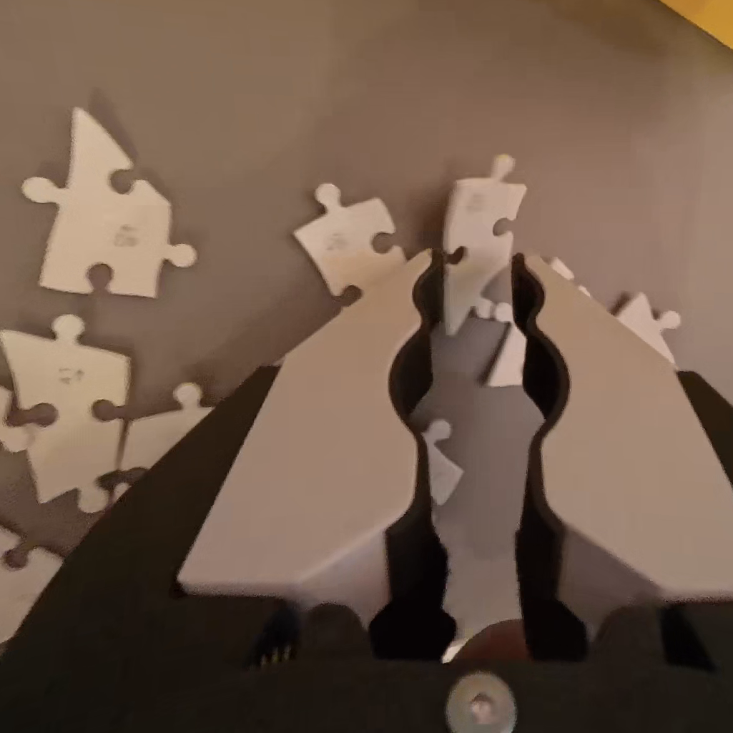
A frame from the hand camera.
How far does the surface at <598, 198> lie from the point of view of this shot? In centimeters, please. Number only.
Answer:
15.5
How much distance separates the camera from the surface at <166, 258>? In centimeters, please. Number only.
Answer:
14.9
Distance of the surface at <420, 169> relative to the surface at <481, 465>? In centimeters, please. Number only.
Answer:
8.5
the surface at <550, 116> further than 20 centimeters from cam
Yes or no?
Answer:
No
